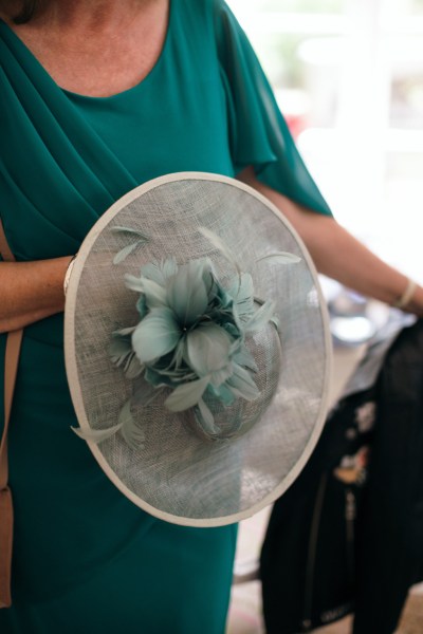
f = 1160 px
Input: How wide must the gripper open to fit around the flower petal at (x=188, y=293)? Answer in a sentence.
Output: It's about 0.04 m across.
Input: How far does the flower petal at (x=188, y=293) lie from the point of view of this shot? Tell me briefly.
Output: 1.21 m.
